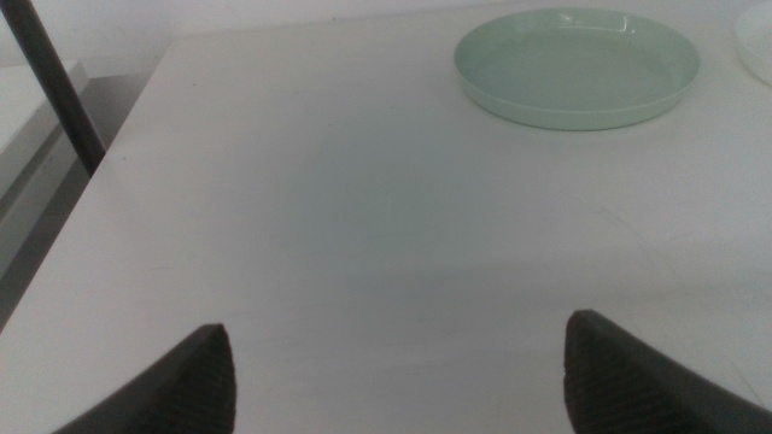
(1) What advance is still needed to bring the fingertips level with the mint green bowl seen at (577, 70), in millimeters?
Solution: ~358 millimeters.
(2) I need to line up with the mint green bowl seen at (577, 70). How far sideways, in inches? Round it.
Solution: 6 inches to the right.
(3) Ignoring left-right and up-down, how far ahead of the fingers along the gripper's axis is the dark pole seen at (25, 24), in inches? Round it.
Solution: ~11 inches.
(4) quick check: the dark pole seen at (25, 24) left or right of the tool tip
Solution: Left.
